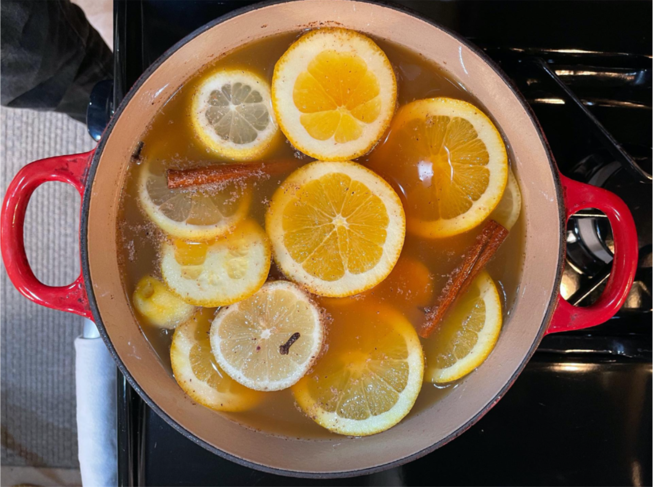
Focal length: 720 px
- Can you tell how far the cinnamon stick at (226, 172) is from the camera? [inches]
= 16.1
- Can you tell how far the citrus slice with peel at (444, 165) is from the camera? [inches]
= 16.4
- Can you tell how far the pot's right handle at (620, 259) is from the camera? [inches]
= 15.0
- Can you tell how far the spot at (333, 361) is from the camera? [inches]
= 16.7
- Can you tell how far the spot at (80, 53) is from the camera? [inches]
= 18.3
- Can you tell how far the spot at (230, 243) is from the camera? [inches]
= 16.1
